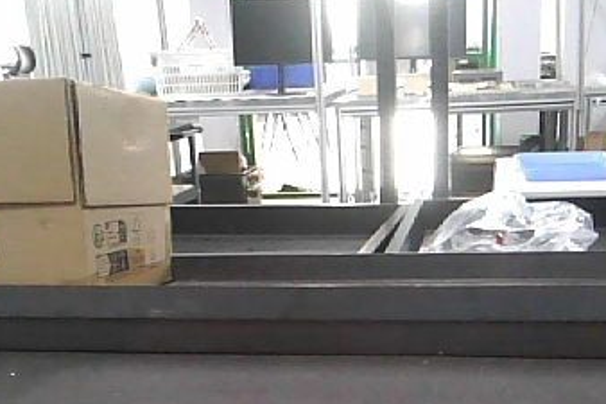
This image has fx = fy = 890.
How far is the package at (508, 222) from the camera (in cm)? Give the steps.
Actual size ~ 27.7 cm
Opposite edges: (443, 222), (592, 222)
Size in pixels = 592 - 443 = 149 px
Depth = focal length * actual size / size in pixels = 890 * 27.7 / 149 = 165.5 cm
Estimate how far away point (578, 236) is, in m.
1.620
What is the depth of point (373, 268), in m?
1.174
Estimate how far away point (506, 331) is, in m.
0.907
